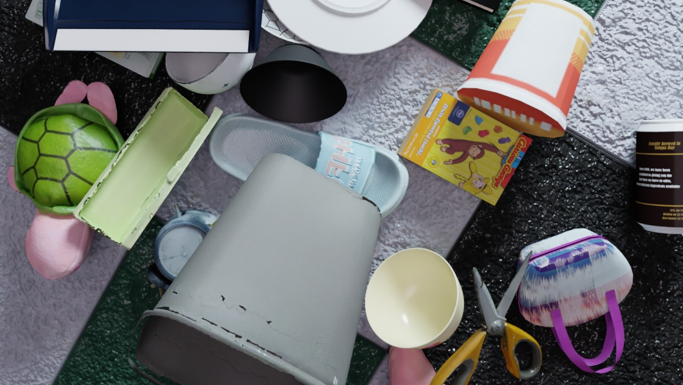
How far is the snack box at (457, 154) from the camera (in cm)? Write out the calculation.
Endpoints: (414, 120), (513, 173)
Real size ≈ 13.5 cm
Apparent size = √((513 - 414)² + (173 - 120)²) = 112 px
Focal length ≈ 590 px
Depth = focal length × real size / apparent size = 590 × 13.5 / 112 = 71.1 cm
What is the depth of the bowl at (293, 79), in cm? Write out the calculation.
Endpoints: (239, 88), (346, 88)
Real size ≈ 12.5 cm
Apparent size = 346 - 239 = 107 px
Depth = focal length × real size / apparent size = 590 × 12.5 / 107 = 68.9 cm
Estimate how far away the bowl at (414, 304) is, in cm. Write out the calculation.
Endpoints: (414, 248), (414, 348)
Real size ≈ 12.0 cm
Apparent size = 348 - 248 = 100 px
Depth = focal length × real size / apparent size = 590 × 12.0 / 100 = 70.8 cm
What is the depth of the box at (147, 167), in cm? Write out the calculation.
Endpoints: (189, 101), (100, 232)
Real size ≈ 18.2 cm
Apparent size = √((189 - 100)² + (232 - 101)²) = 158 px
Depth = focal length × real size / apparent size = 590 × 18.2 / 158 = 68.0 cm
